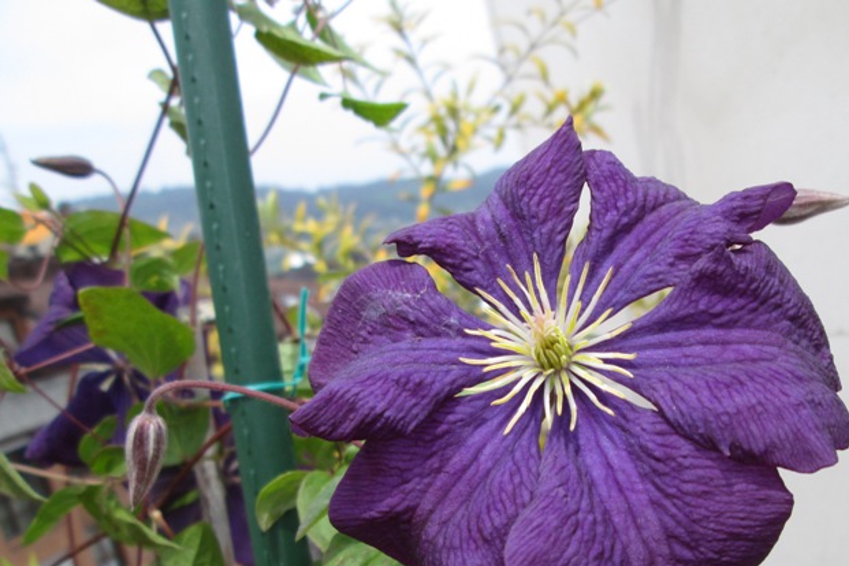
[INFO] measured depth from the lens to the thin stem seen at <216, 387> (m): 0.246
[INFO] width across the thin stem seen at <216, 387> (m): 0.002
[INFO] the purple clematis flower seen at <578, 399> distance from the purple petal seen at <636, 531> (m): 0.041
